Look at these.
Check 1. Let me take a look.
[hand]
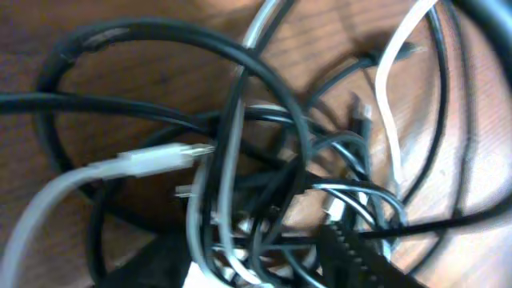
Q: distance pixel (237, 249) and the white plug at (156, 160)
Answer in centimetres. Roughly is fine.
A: Approximately 5cm.
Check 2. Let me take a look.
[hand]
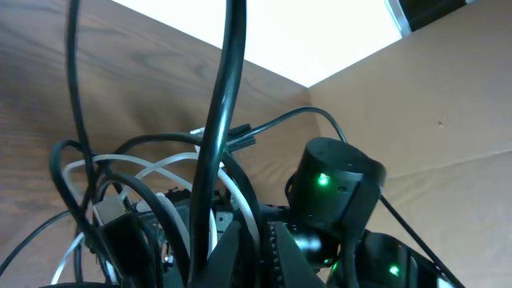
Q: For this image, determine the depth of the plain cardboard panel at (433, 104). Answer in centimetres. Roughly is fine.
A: Approximately 75cm.
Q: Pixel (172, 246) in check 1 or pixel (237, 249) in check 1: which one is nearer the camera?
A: Pixel (172, 246) in check 1.
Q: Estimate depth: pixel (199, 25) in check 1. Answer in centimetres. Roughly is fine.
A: Approximately 9cm.
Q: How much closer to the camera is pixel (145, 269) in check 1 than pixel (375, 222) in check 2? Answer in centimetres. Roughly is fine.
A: 78cm.
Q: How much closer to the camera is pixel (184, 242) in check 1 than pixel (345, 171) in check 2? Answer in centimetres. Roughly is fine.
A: 10cm.
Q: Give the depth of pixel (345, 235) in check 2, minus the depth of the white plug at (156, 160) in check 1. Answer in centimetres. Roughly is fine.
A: 13cm.
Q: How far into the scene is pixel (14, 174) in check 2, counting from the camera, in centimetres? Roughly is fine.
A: Approximately 29cm.
